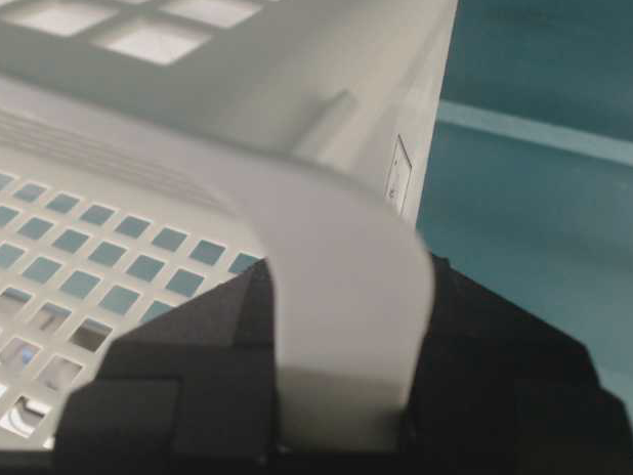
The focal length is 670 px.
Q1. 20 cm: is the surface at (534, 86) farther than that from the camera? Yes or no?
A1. yes

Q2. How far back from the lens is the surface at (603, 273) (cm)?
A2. Approximately 41.5 cm.

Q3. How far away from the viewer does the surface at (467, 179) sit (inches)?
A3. The depth is 16.7 in.

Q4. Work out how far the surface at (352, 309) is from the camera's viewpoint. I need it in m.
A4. Somewhere near 0.085 m.

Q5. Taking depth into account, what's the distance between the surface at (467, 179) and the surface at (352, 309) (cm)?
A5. Approximately 35.3 cm.

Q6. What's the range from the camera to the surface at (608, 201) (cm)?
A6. Maybe 39.2 cm.

